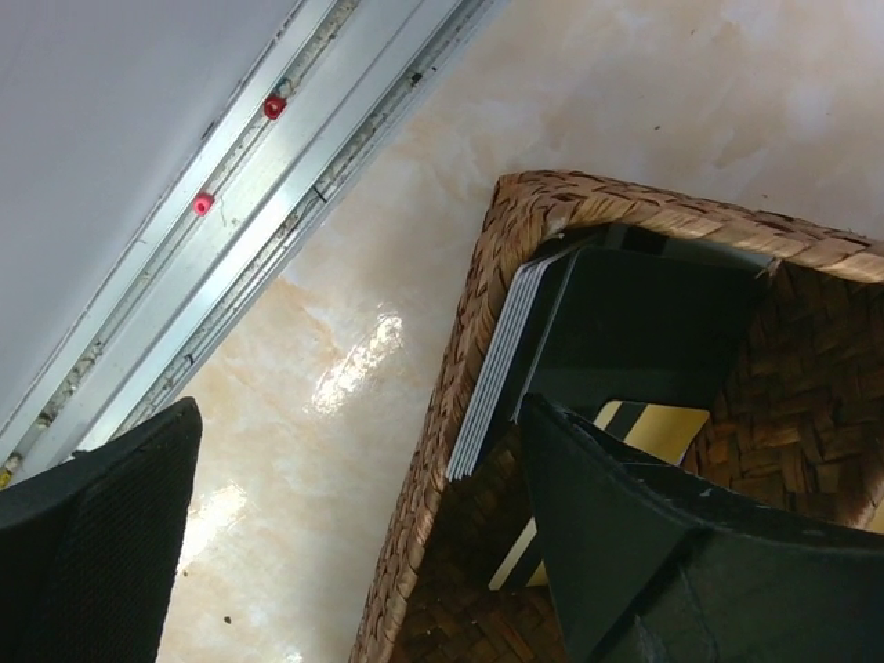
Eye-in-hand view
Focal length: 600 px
> Euclidean distance, fingertips → the basket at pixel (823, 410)?
(A) 0.118 meters
(B) 0.080 meters
(A) 0.118 meters
